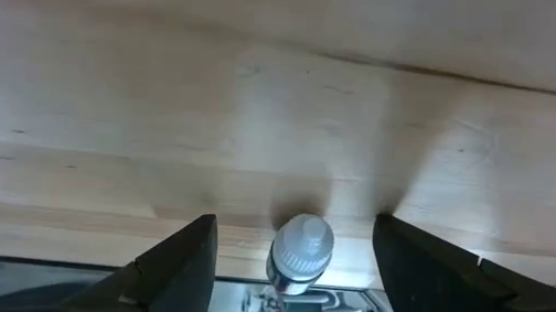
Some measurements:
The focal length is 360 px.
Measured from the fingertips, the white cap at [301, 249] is 0.010 m away.
